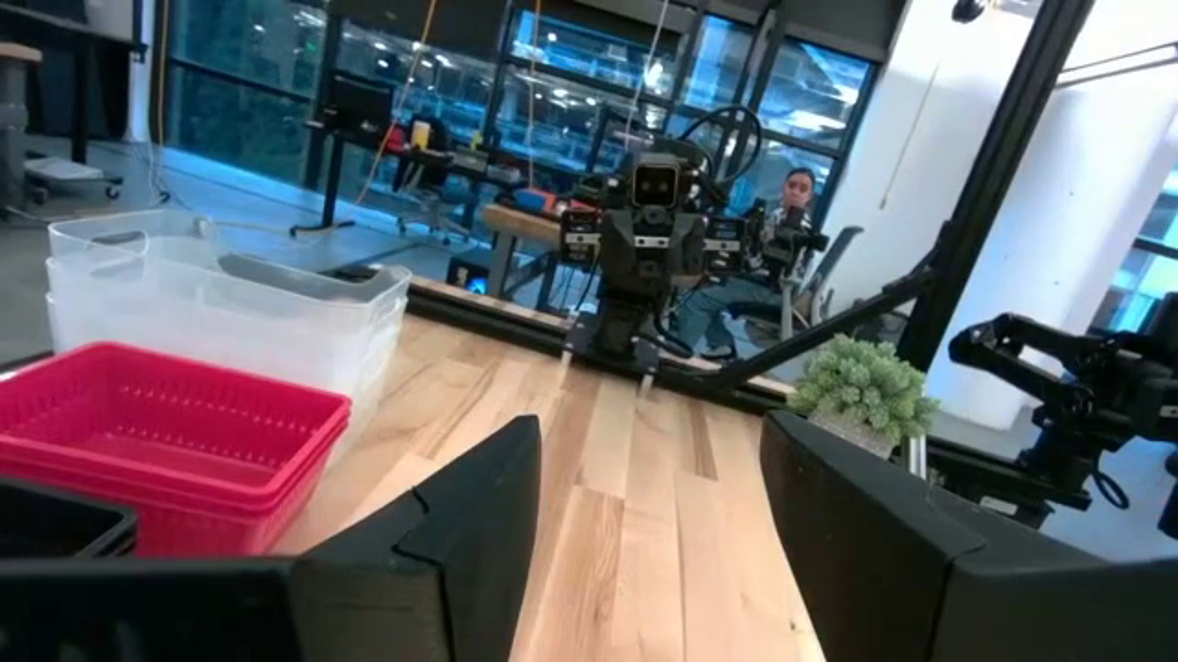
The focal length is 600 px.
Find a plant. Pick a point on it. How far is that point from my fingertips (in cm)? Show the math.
Where the fingertips would meet: at (650, 441), depth ~ 11.0 cm
Plant: at (860, 385), depth ~ 62.7 cm
Ahead = object depth - fingertip depth = 62.7 - 11.0 = 51.7 cm
Right of the fingertips ~ 27.0 cm
Down from the fingertips ~ 3.2 cm
Straight-line distance = sqrt(ahead**2 + right**2 + down**2) = sqrt(51.7**2 + 27.0**2 + 3.2**2) = 58.4 cm
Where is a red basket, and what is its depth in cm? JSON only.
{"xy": [190, 440], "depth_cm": 36.5}
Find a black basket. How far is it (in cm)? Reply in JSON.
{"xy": [59, 525], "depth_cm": 23.1}
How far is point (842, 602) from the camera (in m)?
0.08
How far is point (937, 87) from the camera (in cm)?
377.1
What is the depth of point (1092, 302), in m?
3.42
